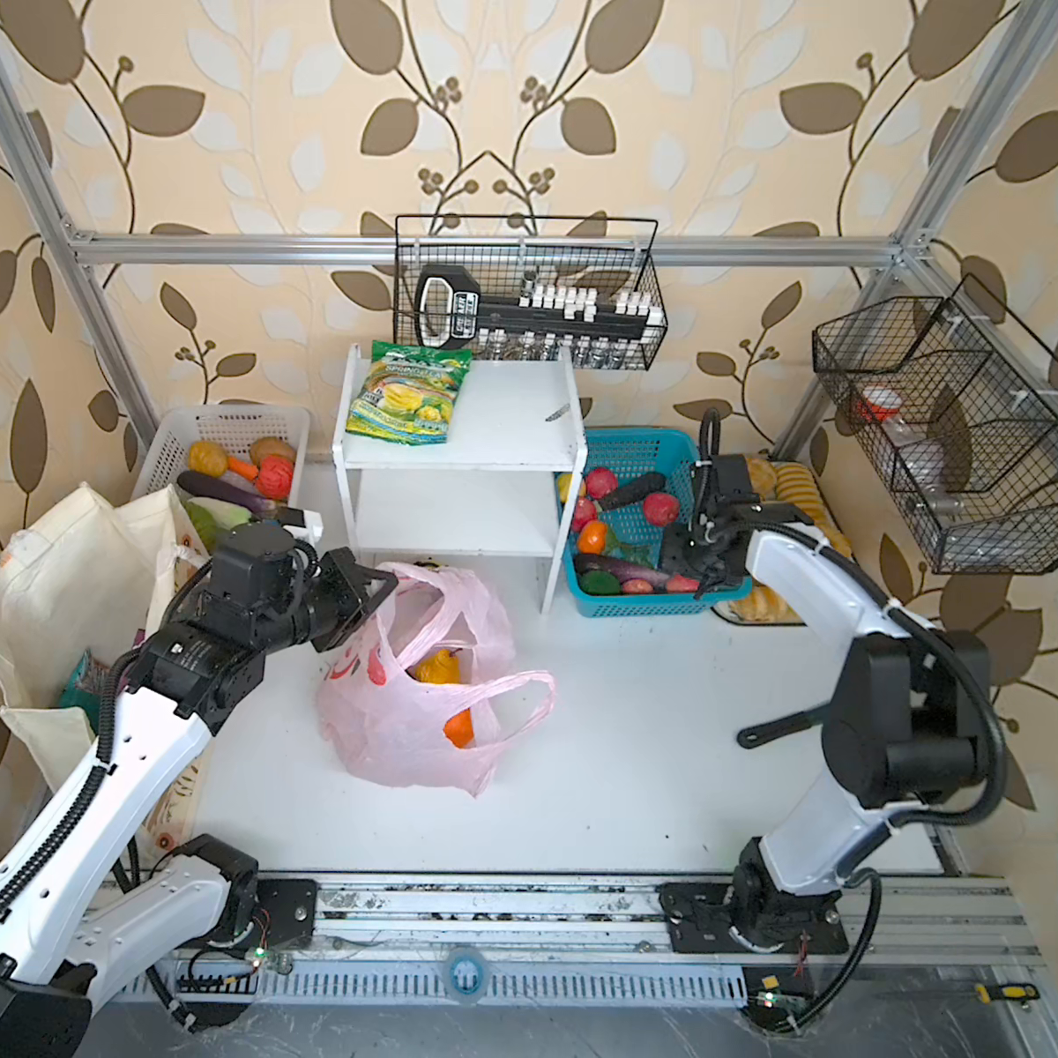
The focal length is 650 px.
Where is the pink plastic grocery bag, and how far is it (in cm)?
(427, 691), 65.7 cm
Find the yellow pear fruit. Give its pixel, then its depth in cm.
(443, 667), 88.0 cm
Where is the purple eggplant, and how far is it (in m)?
(197, 484), 1.136 m
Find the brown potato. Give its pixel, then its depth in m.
(212, 460), 1.140 m
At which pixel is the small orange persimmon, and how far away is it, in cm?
(592, 537), 104.5 cm
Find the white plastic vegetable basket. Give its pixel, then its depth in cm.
(164, 462), 111.5 cm
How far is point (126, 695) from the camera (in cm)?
48.4
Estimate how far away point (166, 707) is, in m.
0.478
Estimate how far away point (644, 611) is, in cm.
97.8
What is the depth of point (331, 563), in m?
0.624
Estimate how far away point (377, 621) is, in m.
0.675
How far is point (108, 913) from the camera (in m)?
0.528
